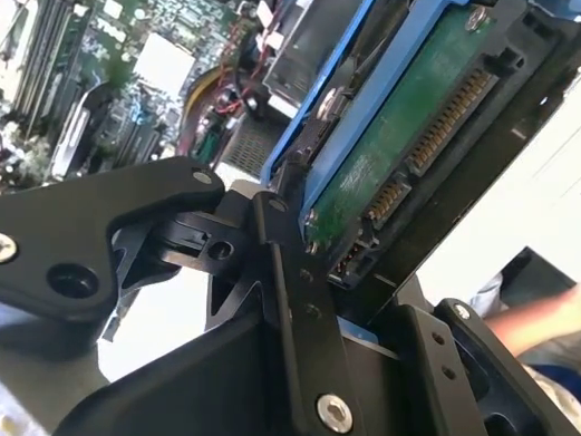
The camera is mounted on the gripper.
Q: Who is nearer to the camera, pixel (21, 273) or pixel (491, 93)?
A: Pixel (21, 273)
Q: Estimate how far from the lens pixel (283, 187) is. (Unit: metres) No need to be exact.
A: About 0.14 meters
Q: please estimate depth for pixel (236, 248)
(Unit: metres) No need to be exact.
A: About 0.11 meters
